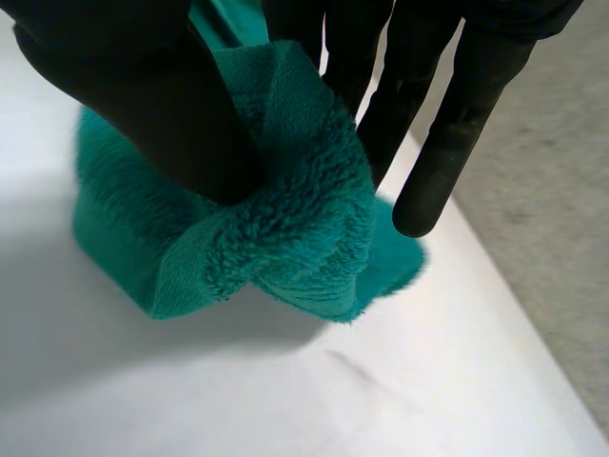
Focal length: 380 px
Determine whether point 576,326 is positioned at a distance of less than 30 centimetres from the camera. no
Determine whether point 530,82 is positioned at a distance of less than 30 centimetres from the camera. no
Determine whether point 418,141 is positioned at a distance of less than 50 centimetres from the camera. no
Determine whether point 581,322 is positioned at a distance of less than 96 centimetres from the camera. yes
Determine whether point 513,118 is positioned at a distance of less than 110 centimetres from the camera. yes
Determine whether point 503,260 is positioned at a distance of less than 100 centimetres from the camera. yes
